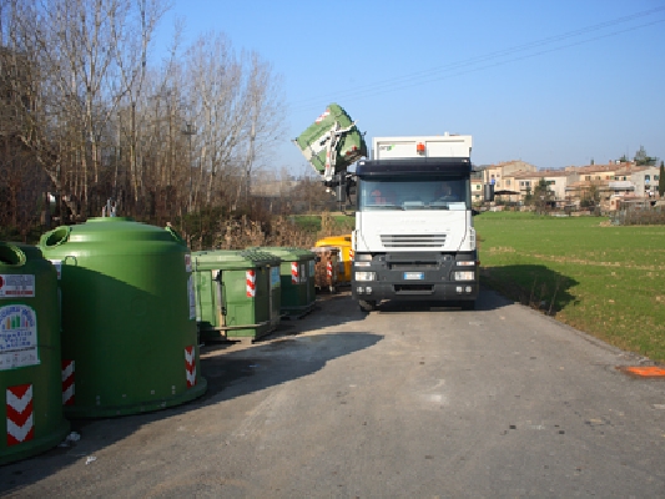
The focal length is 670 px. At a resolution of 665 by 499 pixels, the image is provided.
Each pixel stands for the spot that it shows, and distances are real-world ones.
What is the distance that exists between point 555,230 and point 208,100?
40134mm

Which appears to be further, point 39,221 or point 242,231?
point 242,231

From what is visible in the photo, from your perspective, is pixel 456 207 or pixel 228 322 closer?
pixel 228 322

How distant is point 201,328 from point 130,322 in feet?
14.9

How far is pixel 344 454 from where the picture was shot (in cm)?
547

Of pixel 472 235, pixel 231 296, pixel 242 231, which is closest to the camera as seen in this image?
pixel 231 296

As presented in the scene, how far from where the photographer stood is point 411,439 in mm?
5814

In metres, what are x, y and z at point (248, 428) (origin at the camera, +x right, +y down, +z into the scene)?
(-0.78, 1.66, 6.26)

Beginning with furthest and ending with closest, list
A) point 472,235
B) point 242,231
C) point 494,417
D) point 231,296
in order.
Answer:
point 242,231, point 472,235, point 231,296, point 494,417

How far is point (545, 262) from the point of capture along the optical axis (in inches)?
1188

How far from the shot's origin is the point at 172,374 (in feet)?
23.1

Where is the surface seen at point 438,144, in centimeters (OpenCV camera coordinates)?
(246, -244, 1558)

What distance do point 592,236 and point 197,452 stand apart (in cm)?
5021

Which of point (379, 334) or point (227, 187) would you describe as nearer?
point (379, 334)

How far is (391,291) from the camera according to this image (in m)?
14.1

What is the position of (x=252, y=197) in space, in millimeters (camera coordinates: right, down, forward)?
(-4266, -2768, 36014)

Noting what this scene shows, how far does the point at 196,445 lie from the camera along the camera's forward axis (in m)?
5.78

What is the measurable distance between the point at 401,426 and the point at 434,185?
8.95 m

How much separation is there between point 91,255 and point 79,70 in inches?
709

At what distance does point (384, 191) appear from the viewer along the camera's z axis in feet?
47.7

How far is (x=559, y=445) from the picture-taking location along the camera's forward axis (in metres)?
5.59

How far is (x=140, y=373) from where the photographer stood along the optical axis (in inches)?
267

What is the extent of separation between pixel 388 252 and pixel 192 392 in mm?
7480
